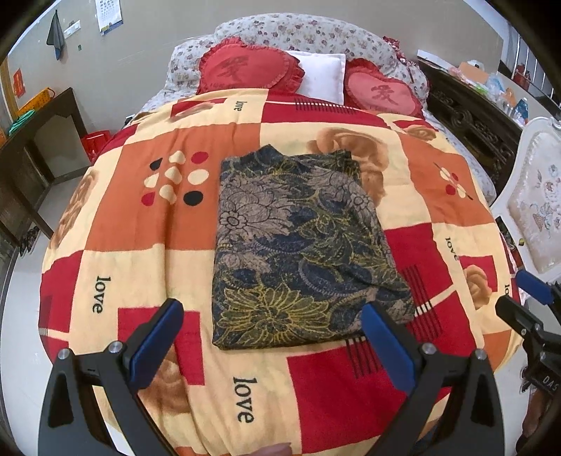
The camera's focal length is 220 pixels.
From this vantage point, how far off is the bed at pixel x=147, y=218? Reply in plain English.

It's roughly 28.7 centimetres from the lens.

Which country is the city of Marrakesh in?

Morocco

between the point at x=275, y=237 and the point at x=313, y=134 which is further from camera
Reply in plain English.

Probably the point at x=313, y=134.

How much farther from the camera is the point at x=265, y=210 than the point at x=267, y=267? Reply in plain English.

By about 4.8 centimetres.

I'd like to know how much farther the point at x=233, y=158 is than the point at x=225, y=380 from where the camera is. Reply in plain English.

Depth difference is 14.2 centimetres.

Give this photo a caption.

Robot grippers reach toward a dark floral cloth spread on a colourful patchwork-print bed.

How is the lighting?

The scene is brightly and fairly evenly lit, with the bed clearly visible.

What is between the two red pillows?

A white pillow sits between the two red ones.

